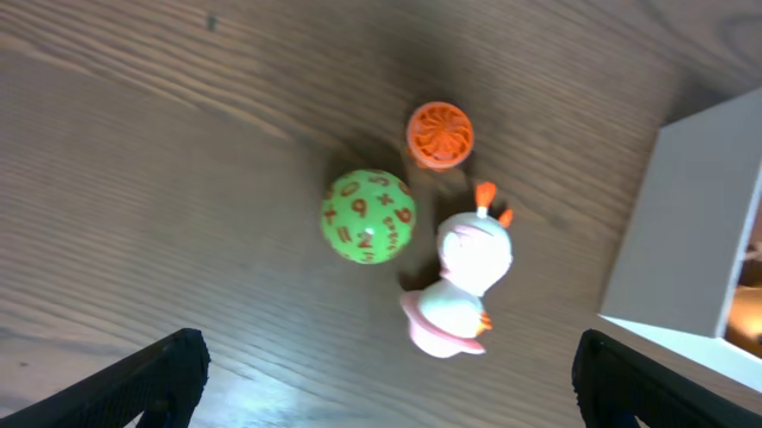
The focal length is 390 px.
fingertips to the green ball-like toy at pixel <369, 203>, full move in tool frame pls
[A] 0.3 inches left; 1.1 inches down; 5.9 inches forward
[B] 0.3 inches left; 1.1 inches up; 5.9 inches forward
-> [A]
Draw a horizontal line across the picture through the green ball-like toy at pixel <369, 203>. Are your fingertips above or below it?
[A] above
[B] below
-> [B]
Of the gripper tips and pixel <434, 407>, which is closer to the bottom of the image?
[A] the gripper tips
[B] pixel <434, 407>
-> [B]
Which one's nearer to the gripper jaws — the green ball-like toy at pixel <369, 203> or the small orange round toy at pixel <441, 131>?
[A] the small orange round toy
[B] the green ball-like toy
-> [B]
